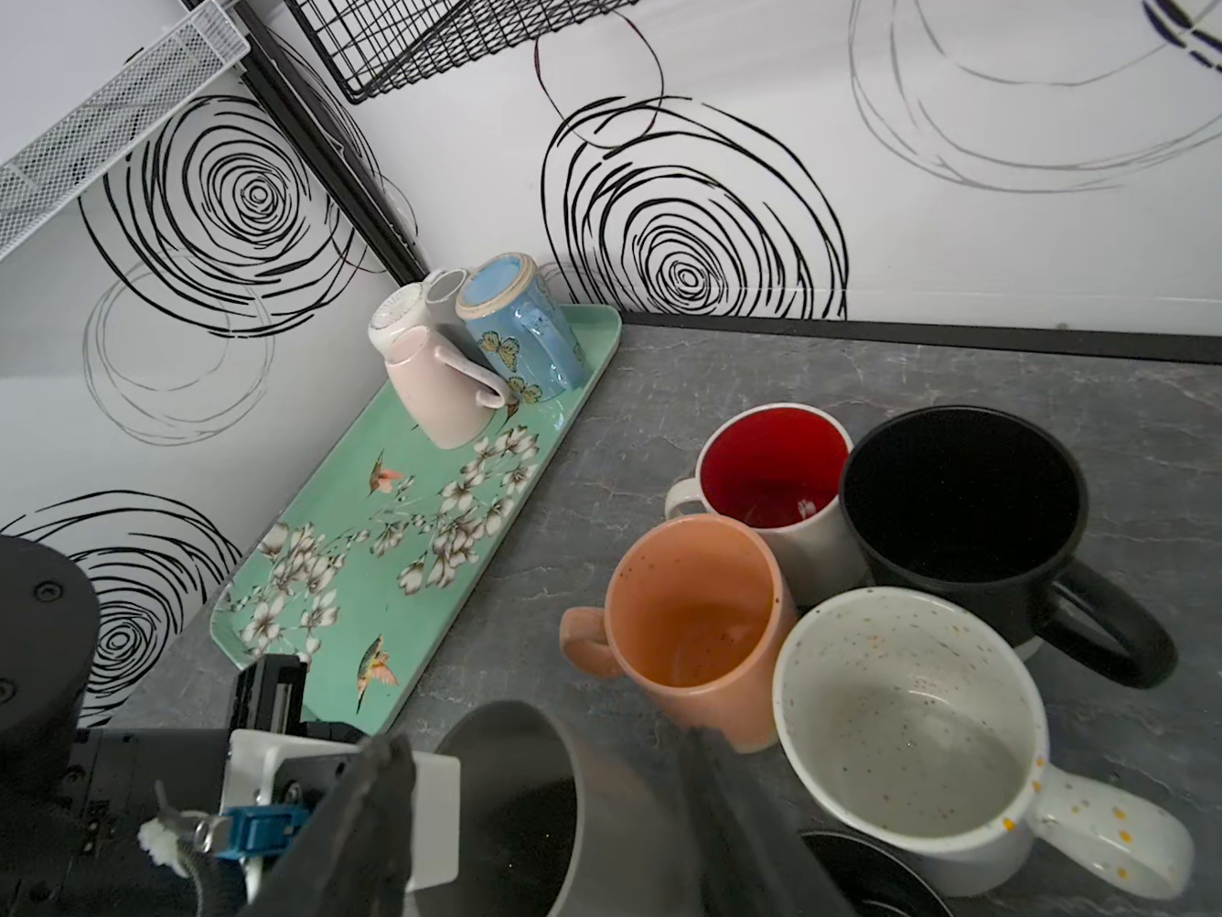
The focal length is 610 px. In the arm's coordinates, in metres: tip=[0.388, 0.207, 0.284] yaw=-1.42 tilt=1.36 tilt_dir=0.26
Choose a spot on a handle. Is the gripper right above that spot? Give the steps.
Handle: at (1097, 823)
Where the gripper would land: below the picture
Offset right in the picture ≈ 0.100 m
Offset up in the picture ≈ 0.027 m
Picture right, in the arm's axes = (cos(yaw), sin(yaw)) = (cos(-1.42), sin(-1.42)) = (0.150, -0.989)
Picture up, in the arm's axes = (-sin(yaw), cos(yaw)) = (0.989, 0.150)
Move = offset right * picture right + offset up * picture up = 0.100 * (0.150, -0.989) + 0.027 * (0.989, 0.150) = (0.042, -0.095) m
New position = tip + move = (0.388, 0.207) + (0.042, -0.095) = (0.430, 0.112) m
Length of the move = sqrt(0.042^2 + (-0.095)^2) = 0.104 m
Lined up (within 0.02 m)? 0.104 >= 0.02, so no
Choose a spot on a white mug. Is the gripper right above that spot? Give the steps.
White mug: at (774, 457)
Where the gripper would land: below the picture
Offset right in the picture ≈ 0.051 m
Offset up in the picture ≈ 0.229 m
Picture right, in the arm's axes = (cos(yaw), sin(yaw)) = (cos(-1.42), sin(-1.42)) = (0.150, -0.989)
Picture up, in the arm's axes = (-sin(yaw), cos(yaw)) = (0.989, 0.150)
Move = offset right * picture right + offset up * picture up = 0.051 * (0.150, -0.989) + 0.229 * (0.989, 0.150) = (0.234, -0.016) m
New position = tip + move = (0.388, 0.207) + (0.234, -0.016) = (0.622, 0.191) m
Length of the move = sqrt(0.234^2 + (-0.016)^2) = 0.235 m
Lined up (within 0.02 m)? 0.235 >= 0.02, so no
